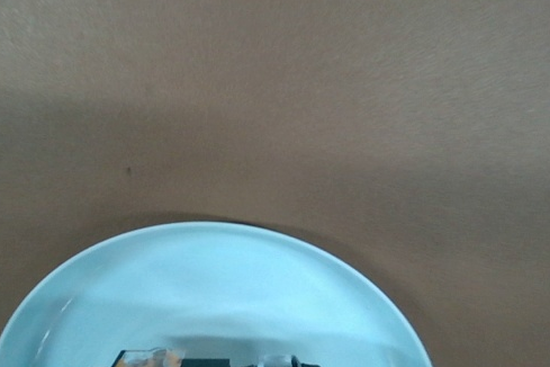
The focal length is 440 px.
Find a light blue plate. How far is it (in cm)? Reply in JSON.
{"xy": [242, 293], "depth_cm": 17.7}
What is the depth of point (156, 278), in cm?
17.8
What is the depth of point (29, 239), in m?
0.18
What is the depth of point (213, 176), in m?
0.17
